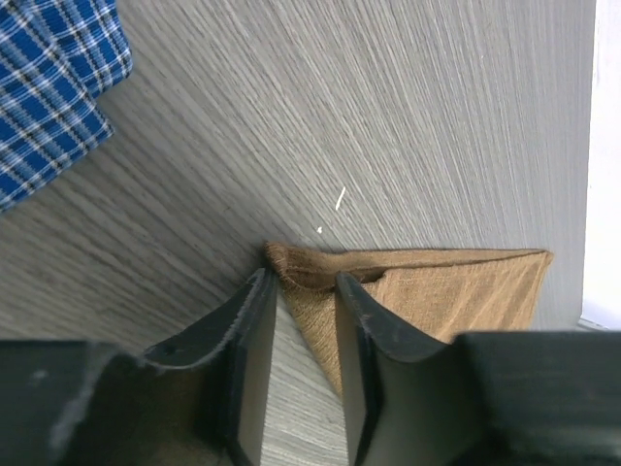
### Taking depth into account, what's the distance between the blue checked cloth at (49, 87) and pixel (223, 89), in cm? Round it.
5 centimetres

### Any idea how far pixel (207, 213) is from pixel (305, 111), in cm? Round it.
6 centimetres

### how about pixel (189, 14), is it farther than 24 centimetres from the camera
no

### How far into the scene is the blue checked cloth at (49, 87), counting from the camera, in cm? Round it.
8 centimetres

### How do pixel (305, 111) and pixel (61, 295) compare, which is closer to the camera?
pixel (61, 295)

### depth from camera for pixel (353, 149)
[cm] Round it.
17 centimetres

